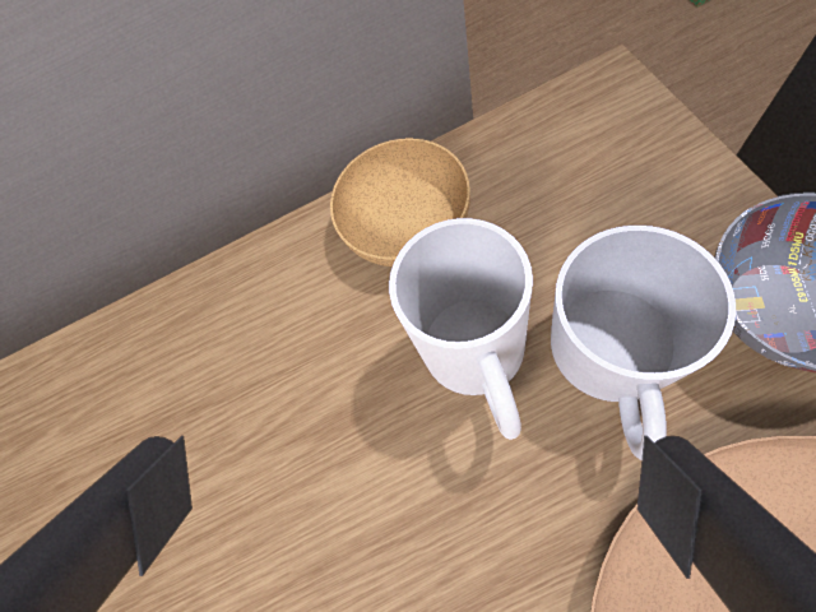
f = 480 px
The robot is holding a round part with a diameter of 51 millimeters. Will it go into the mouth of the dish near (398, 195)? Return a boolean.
true
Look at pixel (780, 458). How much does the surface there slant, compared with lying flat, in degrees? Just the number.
33
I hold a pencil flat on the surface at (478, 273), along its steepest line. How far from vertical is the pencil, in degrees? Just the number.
0
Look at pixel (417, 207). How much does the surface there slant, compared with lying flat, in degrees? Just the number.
0
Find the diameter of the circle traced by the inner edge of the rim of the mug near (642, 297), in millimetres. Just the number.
76
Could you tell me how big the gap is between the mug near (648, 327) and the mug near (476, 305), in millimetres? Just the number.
13
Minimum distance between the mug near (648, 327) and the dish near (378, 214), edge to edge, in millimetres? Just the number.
79
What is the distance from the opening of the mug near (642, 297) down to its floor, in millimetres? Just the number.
71
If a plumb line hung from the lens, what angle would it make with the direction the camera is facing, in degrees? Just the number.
24
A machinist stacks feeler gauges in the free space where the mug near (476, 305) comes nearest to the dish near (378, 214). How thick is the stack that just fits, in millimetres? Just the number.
27
